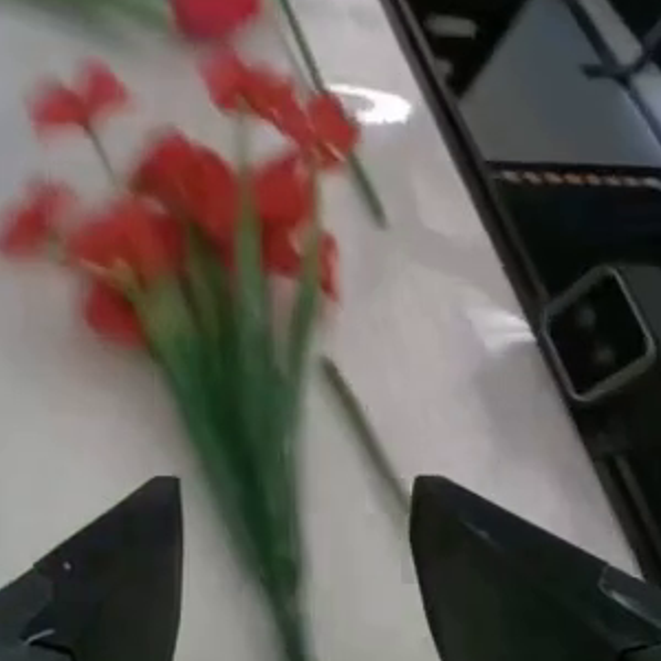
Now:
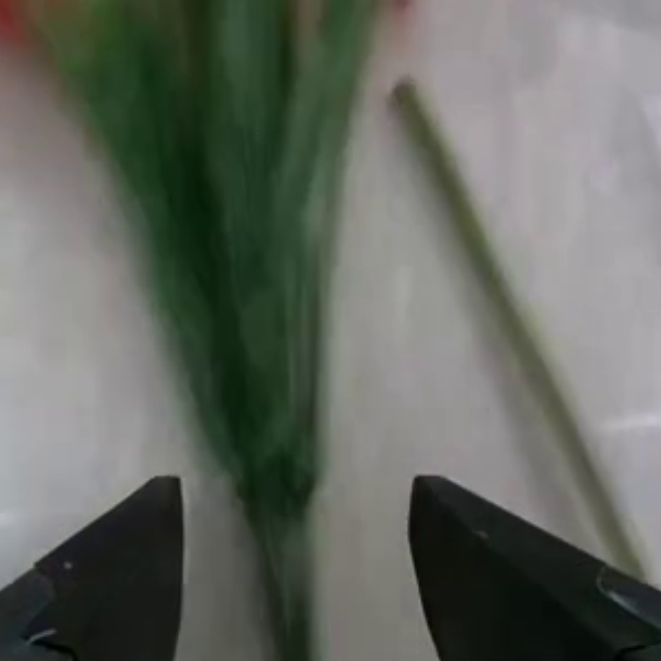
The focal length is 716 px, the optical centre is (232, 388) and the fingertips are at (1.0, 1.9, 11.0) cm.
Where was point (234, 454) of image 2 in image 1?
[259, 562]
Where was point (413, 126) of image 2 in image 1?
[332, 382]
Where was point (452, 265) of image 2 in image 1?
[362, 460]
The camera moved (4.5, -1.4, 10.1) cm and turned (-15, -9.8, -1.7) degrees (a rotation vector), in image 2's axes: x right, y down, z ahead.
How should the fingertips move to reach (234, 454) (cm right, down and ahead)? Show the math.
In image 1: (259, 562)
Lens distortion: small
Corrected for the turn = (259, 562) rotated by (15, 9.8, 1.7) degrees = (379, 375)
Disparity in x = 379 - 234 = 145 px
Pixels from centre = 379 - 232 = 147 px
Depth = (focal length * move right - pixels from centre * move ahead) / disparity = (716 * 4.5 - 147 * 10.1) / 145 = (3222 - 1484.7) / 145 = 1737.3 / 145 = 12.0 cm
Right of the camera = (x - centre x) * depth / focal length = (234 - 232) * 12.0 / 716 = 0.0 cm
Down from the camera = (y - centre y) * depth / focal length = (454 - 388) * 12.0 / 716 = 1.1 cm
From the fingertips = (right, down, depth) - fingertips = (0.0, 1.1, 12.0) - (1.0, 1.9, 11.0) = (-1.0, -0.8, 1.0) cm
Between the fingers? maybe
